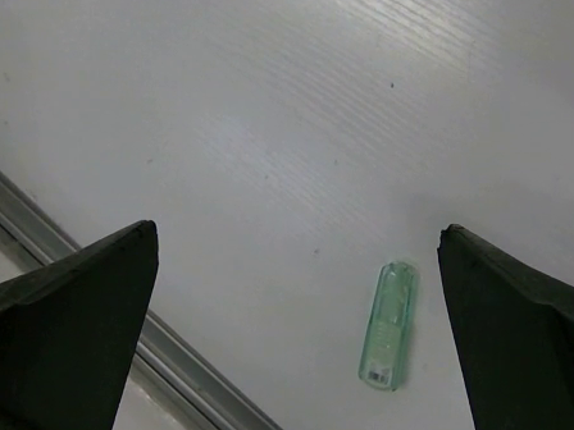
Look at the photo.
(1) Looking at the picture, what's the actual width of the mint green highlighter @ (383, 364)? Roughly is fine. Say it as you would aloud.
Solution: Twenty-five millimetres.
